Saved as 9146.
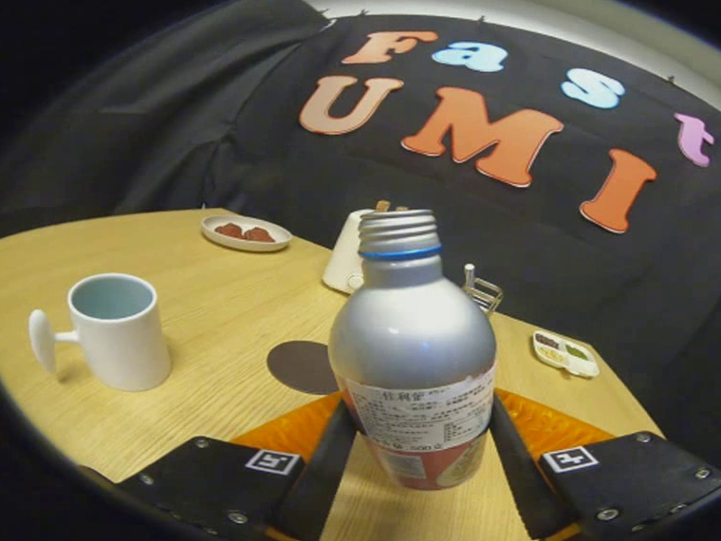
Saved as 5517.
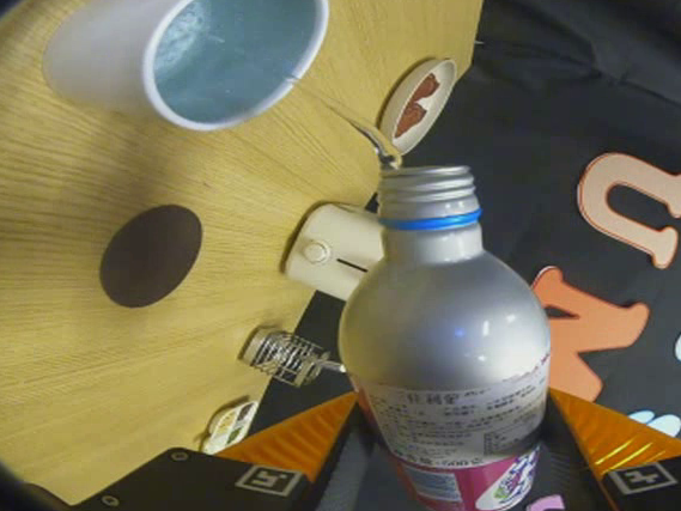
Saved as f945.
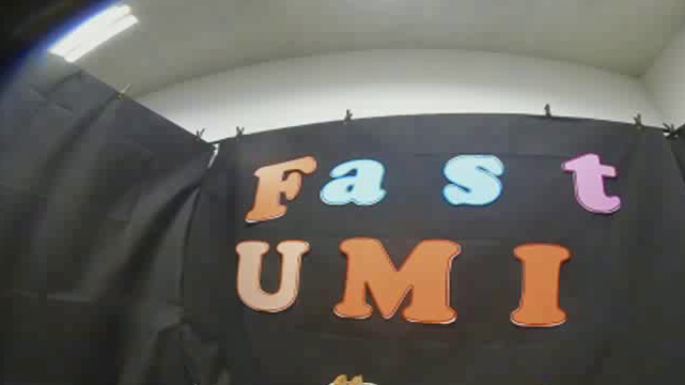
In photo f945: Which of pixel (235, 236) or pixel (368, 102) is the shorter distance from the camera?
Pixel (235, 236)

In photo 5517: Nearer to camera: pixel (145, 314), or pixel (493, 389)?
Pixel (493, 389)

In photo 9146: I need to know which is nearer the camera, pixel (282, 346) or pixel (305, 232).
Pixel (282, 346)

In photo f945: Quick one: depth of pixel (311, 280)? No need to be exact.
42in

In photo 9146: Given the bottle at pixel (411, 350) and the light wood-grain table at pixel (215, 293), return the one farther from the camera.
The light wood-grain table

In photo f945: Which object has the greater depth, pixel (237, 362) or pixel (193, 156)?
Pixel (193, 156)

